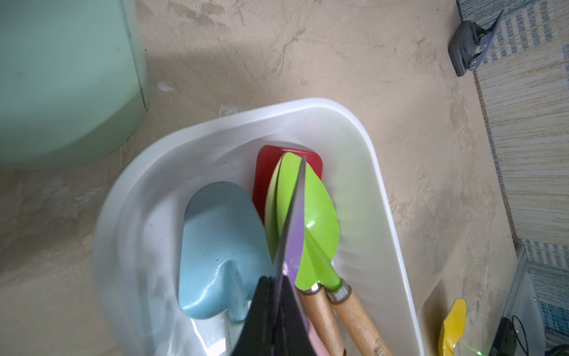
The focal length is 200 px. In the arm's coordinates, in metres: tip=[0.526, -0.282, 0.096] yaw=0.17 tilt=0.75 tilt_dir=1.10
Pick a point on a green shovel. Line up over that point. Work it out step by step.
Green shovel: pixel (317, 221)
Where the gripper would land: (237, 255)
Gap right in the image ≈ 0.064 m
Gap up in the image ≈ 0.019 m
Image right, in the arm's axes = (cos(yaw), sin(yaw)) = (cos(0.17), sin(0.17)) = (0.986, 0.169)
Image up, in the arm's axes = (-sin(yaw), cos(yaw)) = (-0.169, 0.986)
Move = gap right * image right + gap up * image up = 0.064 * (0.986, 0.169) + 0.019 * (-0.169, 0.986) = (0.060, 0.030) m
Goal = tip + move = (0.526, -0.282) + (0.060, 0.030) = (0.586, -0.252) m
Distance to move = sqrt(0.060^2 + 0.030^2) = 0.067 m
Lined up already (within 0.02 m)? 0.067 >= 0.02, so no
